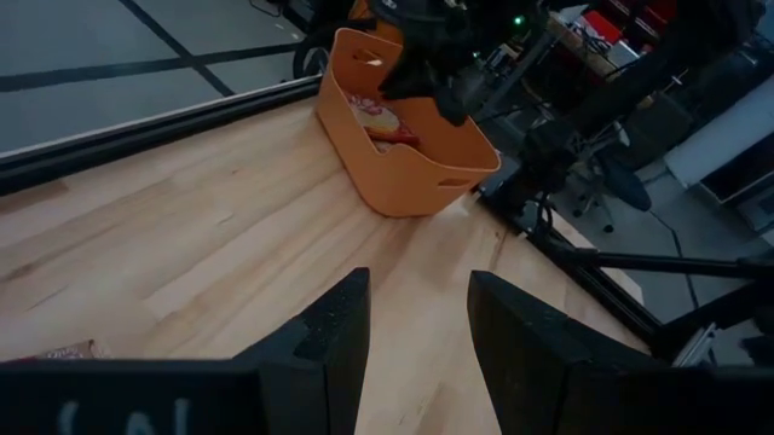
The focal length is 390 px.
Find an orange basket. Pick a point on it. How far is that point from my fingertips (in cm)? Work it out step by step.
Where the fingertips would meet: pixel (425, 289), depth ≈ 11.0 cm
Orange basket: pixel (409, 180), depth ≈ 47.1 cm
Ahead = object depth − fingertip depth = 47.1 − 11.0 = 36.1 cm
Right of the fingertips ≈ 1.4 cm
Down from the fingertips ≈ -6.8 cm
Total distance = √(ahead² + right² + down²) = √(36.1² + 1.4² + (-6.8)²) = 36.8 cm
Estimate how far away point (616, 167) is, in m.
3.154
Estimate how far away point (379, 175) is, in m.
0.486
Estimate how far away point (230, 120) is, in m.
0.486
